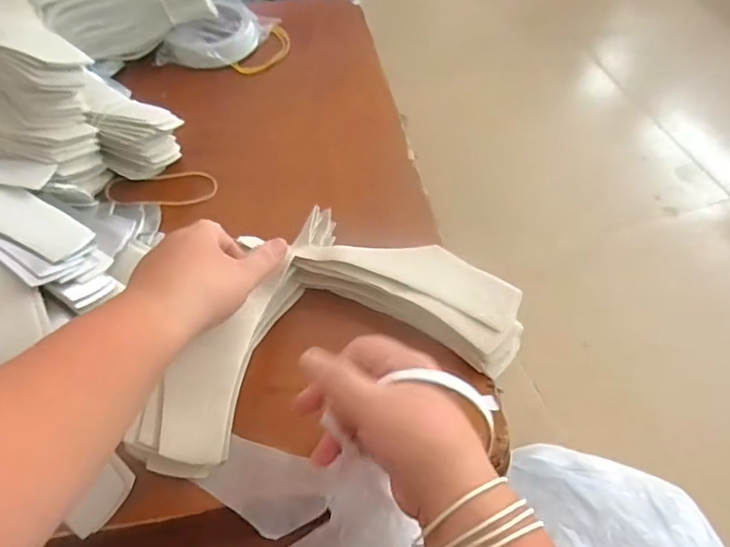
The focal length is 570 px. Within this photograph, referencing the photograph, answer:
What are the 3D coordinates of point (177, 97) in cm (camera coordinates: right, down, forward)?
(-20.4, -19.0, 62.5)

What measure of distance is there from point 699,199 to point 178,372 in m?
1.115

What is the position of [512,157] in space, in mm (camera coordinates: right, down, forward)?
(377, -296, 1486)

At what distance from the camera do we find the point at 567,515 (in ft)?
1.900

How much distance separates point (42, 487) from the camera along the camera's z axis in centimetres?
25.7

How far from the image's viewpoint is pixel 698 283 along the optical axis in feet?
3.566

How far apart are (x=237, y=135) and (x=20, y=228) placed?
238mm

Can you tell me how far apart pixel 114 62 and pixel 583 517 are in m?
0.694

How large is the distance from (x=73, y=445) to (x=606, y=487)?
0.561 meters

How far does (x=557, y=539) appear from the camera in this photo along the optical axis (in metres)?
0.548

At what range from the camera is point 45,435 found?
0.852 ft

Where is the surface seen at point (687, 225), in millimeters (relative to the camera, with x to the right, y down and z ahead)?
(624, -93, 1130)

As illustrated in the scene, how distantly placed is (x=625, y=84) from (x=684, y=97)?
19.8 centimetres

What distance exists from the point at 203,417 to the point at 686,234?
1054 millimetres

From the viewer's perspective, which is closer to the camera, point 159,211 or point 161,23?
point 159,211

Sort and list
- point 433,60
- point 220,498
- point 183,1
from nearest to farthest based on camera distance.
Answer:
point 220,498, point 183,1, point 433,60

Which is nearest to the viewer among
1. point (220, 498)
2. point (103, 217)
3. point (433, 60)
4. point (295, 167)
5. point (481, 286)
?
point (220, 498)

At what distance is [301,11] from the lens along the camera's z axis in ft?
2.364

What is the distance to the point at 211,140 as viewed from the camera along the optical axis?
59.5 centimetres

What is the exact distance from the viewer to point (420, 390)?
1.021 feet

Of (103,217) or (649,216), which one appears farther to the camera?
(649,216)

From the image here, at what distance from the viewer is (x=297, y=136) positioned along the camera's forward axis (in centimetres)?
60.1
